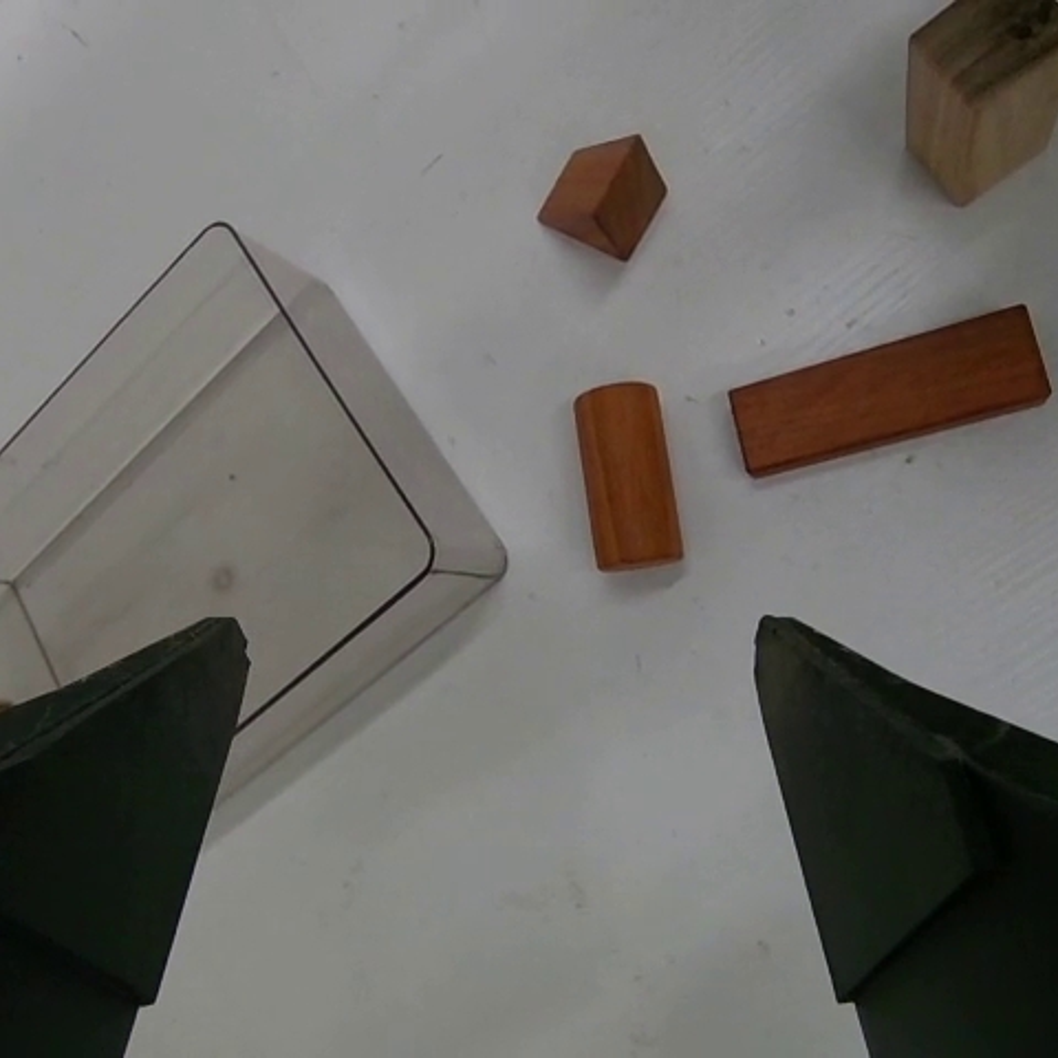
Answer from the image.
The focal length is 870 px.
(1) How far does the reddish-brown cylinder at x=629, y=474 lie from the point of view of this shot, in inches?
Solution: 11.1 inches
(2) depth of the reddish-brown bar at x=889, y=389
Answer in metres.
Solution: 0.262 metres
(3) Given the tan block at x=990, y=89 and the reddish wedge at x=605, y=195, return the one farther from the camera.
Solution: the reddish wedge
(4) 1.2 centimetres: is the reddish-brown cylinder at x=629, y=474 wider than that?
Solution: yes
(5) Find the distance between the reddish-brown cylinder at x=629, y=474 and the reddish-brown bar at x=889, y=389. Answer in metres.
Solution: 0.083 metres
